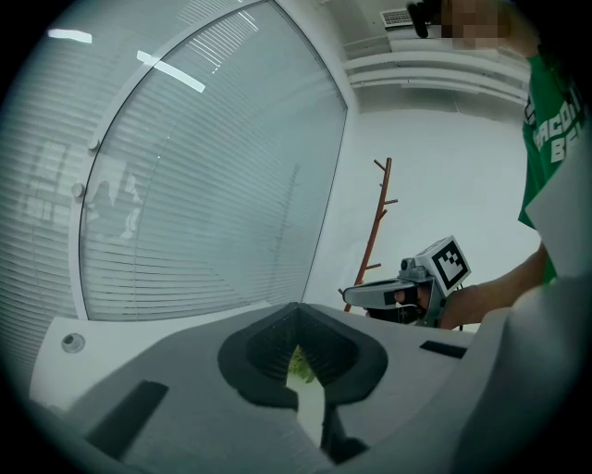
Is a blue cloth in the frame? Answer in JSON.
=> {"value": false}
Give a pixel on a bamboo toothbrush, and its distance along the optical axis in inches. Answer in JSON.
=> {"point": null, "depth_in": null}
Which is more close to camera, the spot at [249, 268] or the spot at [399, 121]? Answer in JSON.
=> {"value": "spot at [249, 268]"}
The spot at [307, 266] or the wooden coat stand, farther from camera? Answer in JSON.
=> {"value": "spot at [307, 266]"}
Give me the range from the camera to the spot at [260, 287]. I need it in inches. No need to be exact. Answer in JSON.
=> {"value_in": 25}
